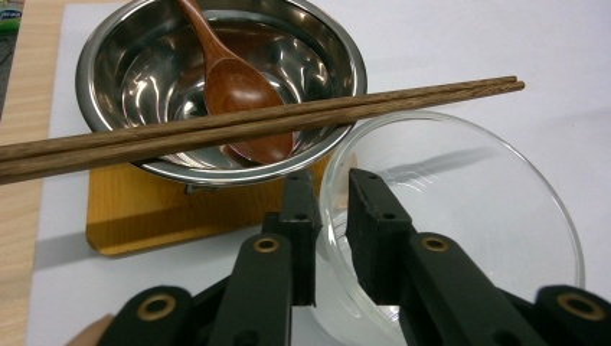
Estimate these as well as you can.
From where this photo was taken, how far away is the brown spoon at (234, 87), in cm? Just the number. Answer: 17.4
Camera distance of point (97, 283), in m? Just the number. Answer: 0.142
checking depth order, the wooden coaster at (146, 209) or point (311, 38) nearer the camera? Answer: wooden coaster at (146, 209)
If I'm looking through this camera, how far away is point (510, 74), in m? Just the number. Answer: 0.254
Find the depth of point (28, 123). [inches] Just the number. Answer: 8.0
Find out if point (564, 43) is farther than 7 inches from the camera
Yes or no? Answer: yes
